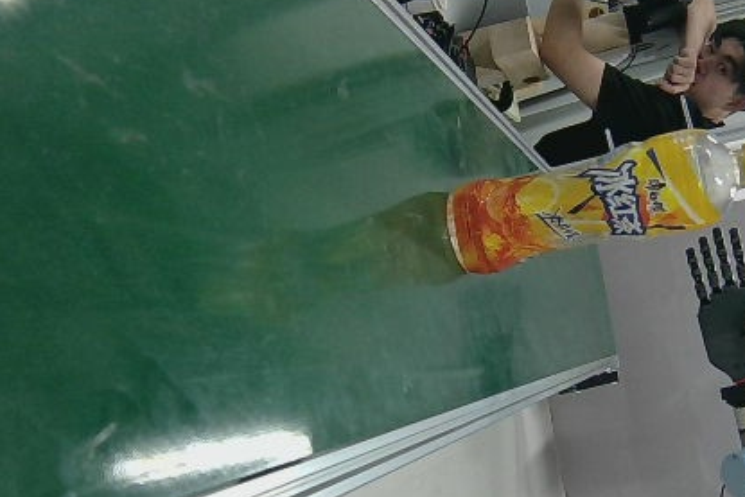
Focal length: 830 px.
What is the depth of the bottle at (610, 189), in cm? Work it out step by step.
Actual size ≈ 5.2 cm
Opposite edges: (604, 157), (620, 234)
Size in pixels = √((620 - 604)² + (234 - 157)²) = 79 px
Depth = focal length · actual size / size in pixels = 830 · 5.2 / 79 = 54.6 cm
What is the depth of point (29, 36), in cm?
20.0
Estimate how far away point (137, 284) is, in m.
0.224
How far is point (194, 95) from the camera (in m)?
0.269
